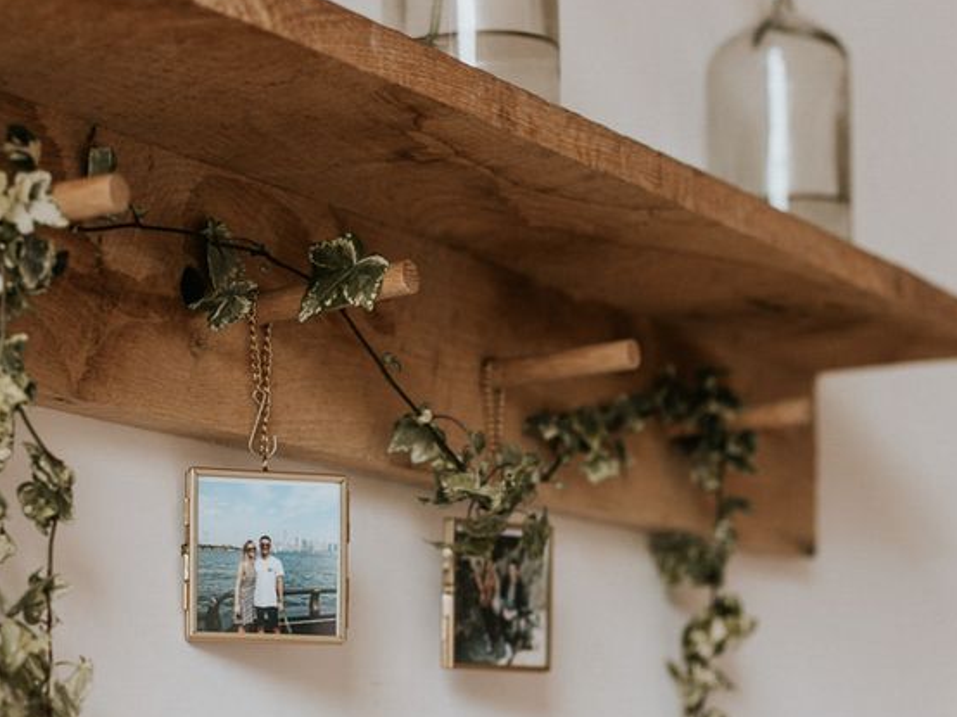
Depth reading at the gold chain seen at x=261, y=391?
It's roughly 144 cm from the lens.
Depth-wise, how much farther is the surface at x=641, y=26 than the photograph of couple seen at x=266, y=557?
Estimated 50 cm.
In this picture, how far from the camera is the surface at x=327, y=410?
I'd say 149 cm.
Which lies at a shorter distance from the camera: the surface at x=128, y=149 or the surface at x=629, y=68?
Should be the surface at x=128, y=149.
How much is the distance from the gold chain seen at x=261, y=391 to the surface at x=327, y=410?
It's about 6 cm.
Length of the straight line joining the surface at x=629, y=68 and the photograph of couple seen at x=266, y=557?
My estimate is 58 cm.
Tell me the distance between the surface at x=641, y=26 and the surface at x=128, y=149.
About 63 cm, straight-line.
